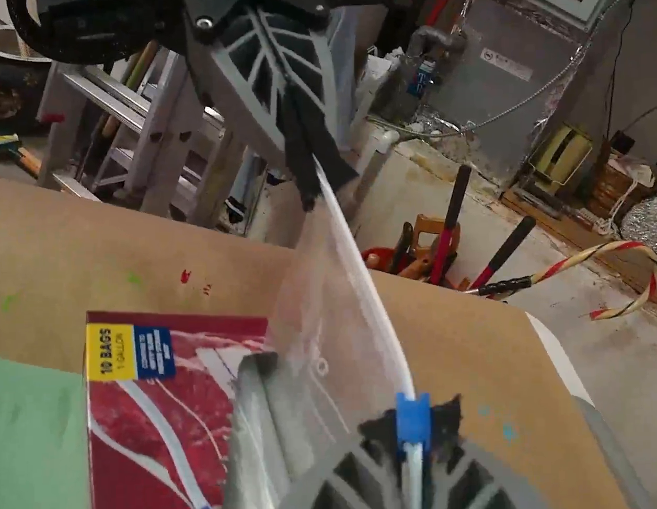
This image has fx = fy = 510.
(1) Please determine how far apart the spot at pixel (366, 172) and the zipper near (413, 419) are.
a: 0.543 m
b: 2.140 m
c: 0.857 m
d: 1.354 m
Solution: d
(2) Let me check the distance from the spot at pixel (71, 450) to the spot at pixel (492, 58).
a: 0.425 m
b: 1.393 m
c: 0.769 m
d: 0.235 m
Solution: b
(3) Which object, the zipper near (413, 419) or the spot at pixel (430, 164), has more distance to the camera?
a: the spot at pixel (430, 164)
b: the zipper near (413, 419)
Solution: a
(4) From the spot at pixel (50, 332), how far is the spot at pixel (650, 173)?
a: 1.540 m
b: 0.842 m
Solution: a
